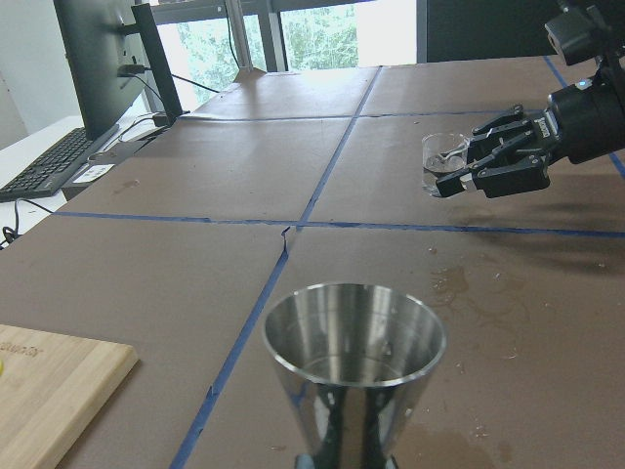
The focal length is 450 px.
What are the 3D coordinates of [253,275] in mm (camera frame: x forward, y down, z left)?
(501, 42, 66)

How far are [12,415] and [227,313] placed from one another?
0.626 ft

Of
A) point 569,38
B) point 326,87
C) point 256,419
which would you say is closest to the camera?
point 256,419

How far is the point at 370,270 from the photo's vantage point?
48.2cm

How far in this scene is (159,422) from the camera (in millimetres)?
353

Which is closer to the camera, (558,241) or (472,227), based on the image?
(558,241)

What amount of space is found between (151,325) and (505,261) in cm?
36.3

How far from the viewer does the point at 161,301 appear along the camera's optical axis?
48.1 centimetres

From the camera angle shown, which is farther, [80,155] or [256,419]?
[80,155]

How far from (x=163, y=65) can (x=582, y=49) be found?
2.976 feet

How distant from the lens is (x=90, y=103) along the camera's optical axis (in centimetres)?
83.8

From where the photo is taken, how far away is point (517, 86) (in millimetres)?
933

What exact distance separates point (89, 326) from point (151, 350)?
0.09m

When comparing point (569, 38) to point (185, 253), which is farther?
point (185, 253)

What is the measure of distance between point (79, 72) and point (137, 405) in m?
0.66

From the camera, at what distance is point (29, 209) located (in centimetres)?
95.8

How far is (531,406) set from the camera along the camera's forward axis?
0.33 metres

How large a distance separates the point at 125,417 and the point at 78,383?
1.99 inches

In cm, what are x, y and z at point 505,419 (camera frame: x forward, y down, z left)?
(32.0, 12.9, -13.6)

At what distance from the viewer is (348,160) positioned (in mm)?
727

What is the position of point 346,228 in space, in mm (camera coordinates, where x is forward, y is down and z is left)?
(557, -11, -41)

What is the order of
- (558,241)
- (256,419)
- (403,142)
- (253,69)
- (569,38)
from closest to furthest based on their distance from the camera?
(256,419)
(569,38)
(558,241)
(403,142)
(253,69)

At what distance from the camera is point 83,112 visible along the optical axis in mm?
826
